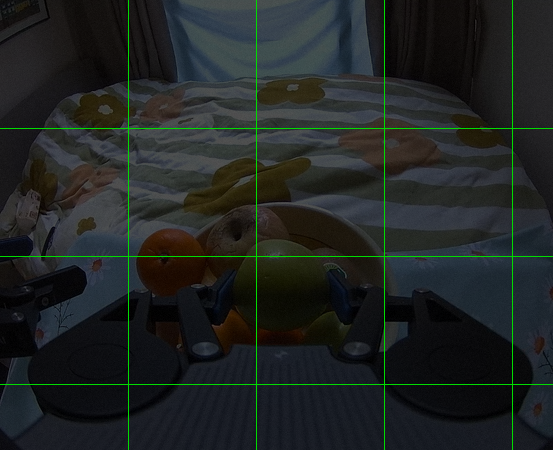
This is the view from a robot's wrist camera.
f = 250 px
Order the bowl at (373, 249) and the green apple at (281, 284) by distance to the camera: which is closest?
the green apple
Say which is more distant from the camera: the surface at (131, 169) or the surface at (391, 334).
the surface at (131, 169)
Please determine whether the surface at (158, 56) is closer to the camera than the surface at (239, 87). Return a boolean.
false
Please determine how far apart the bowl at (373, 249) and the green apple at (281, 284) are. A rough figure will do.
122 mm
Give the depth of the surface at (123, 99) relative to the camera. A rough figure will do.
1050 mm
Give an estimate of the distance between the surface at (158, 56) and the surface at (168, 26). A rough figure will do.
197 mm
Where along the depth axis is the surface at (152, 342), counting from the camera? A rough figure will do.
55 mm
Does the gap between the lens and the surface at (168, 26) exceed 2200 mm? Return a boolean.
false
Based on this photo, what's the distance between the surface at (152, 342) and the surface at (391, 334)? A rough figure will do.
150 mm
